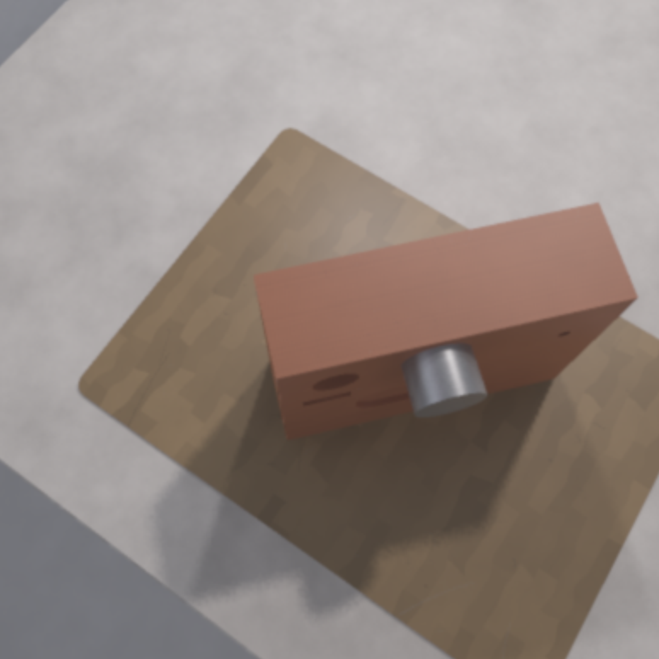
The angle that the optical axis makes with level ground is 71°.
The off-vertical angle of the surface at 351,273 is 90°.
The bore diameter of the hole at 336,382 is 0.028 m.
